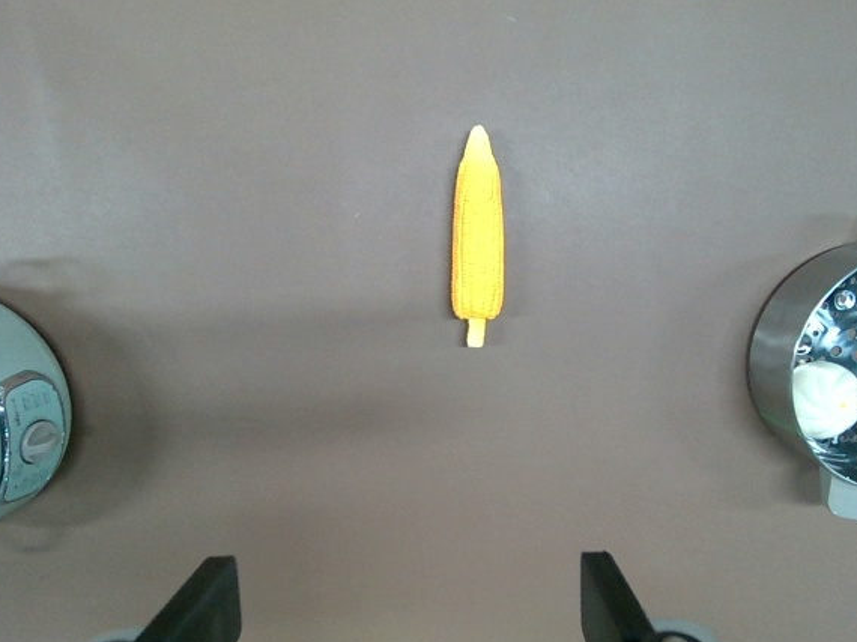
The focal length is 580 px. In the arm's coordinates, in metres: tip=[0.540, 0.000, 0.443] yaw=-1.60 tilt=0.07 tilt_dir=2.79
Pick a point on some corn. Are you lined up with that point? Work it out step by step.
Corn: at (478, 205)
Going straight down, the gripper lands at: (445, 328)
Offset right in the picture: about 0.033 m
Offset up in the picture: about 0.121 m
Picture right, in the arm's axes = (cos(yaw), sin(yaw)) = (cos(-1.60), sin(-1.60)) = (-0.029, -1.000)
Picture up, in the arm's axes = (-sin(yaw), cos(yaw)) = (1.000, -0.029)
Move = offset right * picture right + offset up * picture up = 0.033 * (-0.029, -1.000) + 0.121 * (1.000, -0.029) = (0.120, -0.037) m
Goal = tip + move = (0.540, 0.000) + (0.120, -0.037) = (0.660, -0.037) m
Length of the move = sqrt(0.120^2 + (-0.037)^2) = 0.126 m
Lined up (within 0.02 m)? 0.126 >= 0.02, so no
